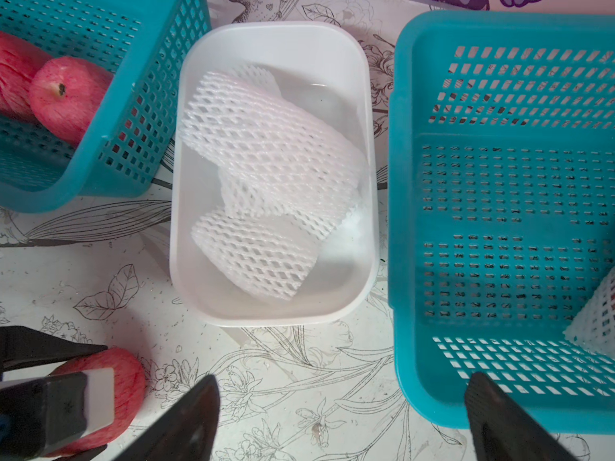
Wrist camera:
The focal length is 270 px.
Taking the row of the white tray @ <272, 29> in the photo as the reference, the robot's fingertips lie below it.
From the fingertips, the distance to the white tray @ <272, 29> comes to 27.4 cm.
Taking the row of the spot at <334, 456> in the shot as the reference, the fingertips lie above it.
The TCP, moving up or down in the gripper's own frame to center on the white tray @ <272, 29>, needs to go 13.4 cm up.
